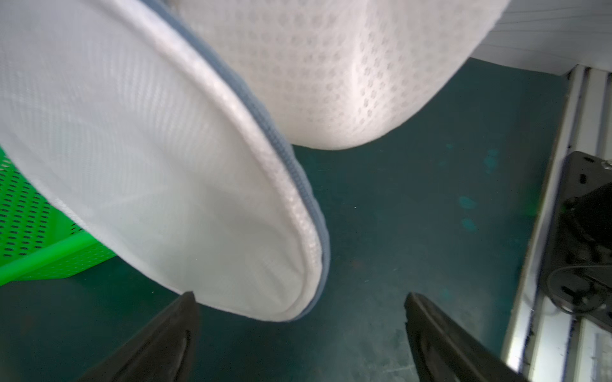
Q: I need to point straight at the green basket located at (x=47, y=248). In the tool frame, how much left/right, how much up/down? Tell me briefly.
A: It's 0.222 m to the left and 0.043 m down.
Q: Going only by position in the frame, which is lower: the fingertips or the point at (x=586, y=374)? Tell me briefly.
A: In the frame, the point at (x=586, y=374) appears lower than the fingertips.
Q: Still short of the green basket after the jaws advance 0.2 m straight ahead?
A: No.
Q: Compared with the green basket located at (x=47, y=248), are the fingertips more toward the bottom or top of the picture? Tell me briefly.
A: The fingertips are nearer the bottom of the picture than the green basket located at (x=47, y=248).
